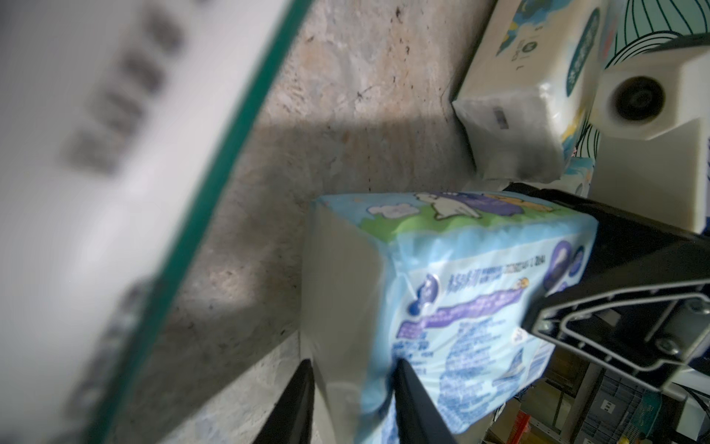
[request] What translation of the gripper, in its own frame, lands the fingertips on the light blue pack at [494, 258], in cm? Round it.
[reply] 5 right, 4 up and 2 forward
